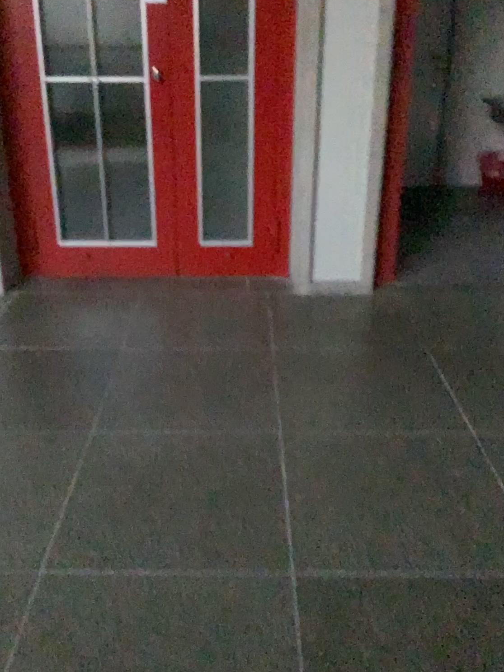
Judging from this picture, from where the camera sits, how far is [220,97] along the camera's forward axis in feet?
12.1

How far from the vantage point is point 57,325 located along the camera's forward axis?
339cm

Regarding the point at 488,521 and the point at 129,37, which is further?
the point at 129,37

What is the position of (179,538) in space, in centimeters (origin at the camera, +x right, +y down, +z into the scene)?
(-20, 57, 207)

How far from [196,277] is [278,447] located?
1.73 m

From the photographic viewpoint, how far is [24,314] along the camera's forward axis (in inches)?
138

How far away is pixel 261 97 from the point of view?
11.9ft

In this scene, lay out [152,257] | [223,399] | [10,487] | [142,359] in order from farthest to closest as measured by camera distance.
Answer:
[152,257] → [142,359] → [223,399] → [10,487]

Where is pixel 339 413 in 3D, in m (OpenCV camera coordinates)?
(0.32, 0.28, 2.69)

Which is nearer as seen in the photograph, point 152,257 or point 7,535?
point 7,535

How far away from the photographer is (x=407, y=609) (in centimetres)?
185

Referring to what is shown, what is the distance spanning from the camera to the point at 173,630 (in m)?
1.77

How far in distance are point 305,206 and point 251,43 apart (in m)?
0.86

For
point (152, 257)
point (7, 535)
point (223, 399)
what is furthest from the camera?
point (152, 257)

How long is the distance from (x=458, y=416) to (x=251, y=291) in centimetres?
146

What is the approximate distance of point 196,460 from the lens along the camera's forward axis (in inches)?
94.9

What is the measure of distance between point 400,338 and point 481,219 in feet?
6.81

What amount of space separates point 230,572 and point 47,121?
2672 millimetres

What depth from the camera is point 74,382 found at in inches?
113

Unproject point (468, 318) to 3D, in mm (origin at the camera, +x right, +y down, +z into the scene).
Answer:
(1028, -86, 3487)

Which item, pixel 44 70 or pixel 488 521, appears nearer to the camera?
pixel 488 521

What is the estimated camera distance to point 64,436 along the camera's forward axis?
8.28ft

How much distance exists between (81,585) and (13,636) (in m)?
0.21
